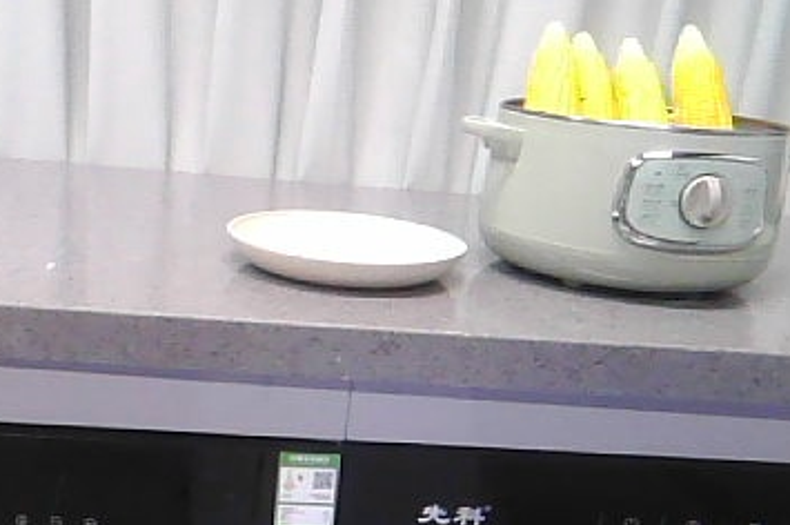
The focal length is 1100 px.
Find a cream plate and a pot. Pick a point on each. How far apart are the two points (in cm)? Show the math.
Cream plate: pixel (346, 263), depth ≈ 81.8 cm
Pot: pixel (613, 203), depth ≈ 84.6 cm
Offset across the image ≈ 21.1 cm
Depth offset = 84.6 − 81.8 = 2.8 cm
Distance = √(offset across the image² + depth offset²) = √(21.1² + 2.8²) = 21.3 cm
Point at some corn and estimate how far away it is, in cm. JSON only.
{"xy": [697, 78], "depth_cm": 96.4}
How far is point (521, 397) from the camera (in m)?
0.782
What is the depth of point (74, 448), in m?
0.787
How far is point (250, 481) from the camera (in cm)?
80.3
